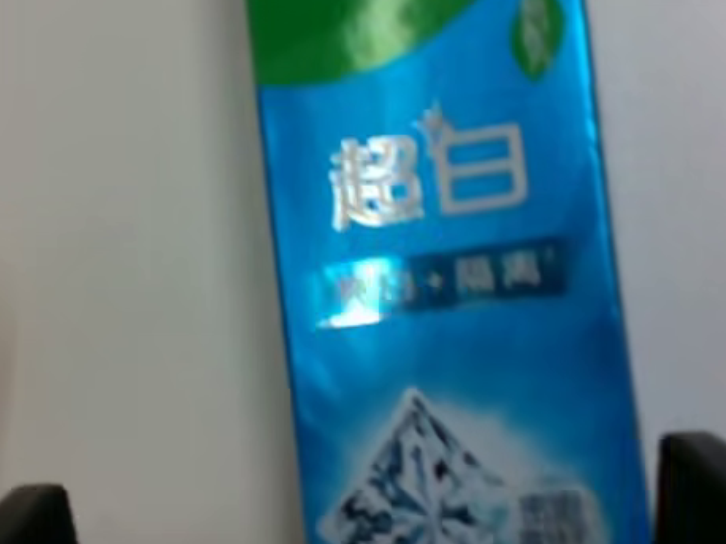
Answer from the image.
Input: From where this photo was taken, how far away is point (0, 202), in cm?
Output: Around 21.5 cm
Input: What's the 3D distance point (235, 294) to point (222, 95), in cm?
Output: Around 4.3 cm
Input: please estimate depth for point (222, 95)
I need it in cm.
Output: Around 20.7 cm
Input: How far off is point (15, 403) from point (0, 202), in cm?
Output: Around 4.5 cm
